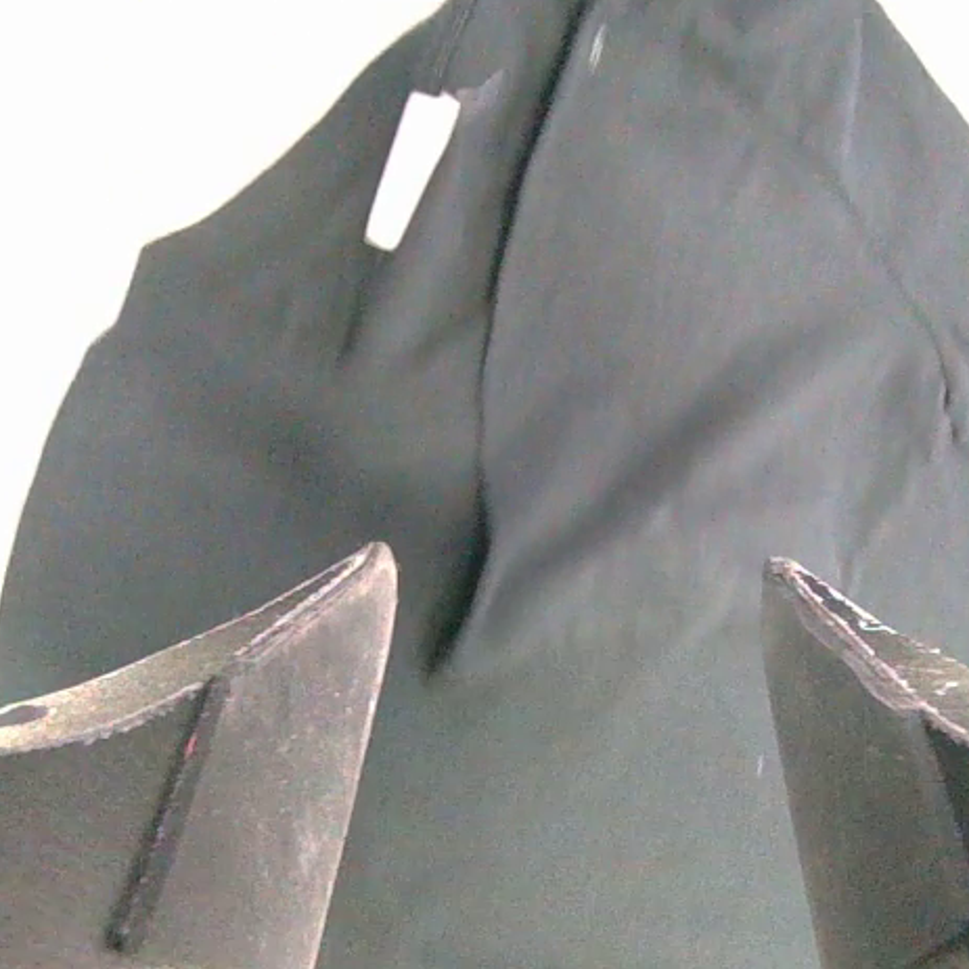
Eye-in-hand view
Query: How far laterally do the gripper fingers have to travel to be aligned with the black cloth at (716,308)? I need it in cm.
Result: right: 4.1 centimeters
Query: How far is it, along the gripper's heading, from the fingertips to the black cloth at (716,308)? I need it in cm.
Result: roughly 14.1 centimeters
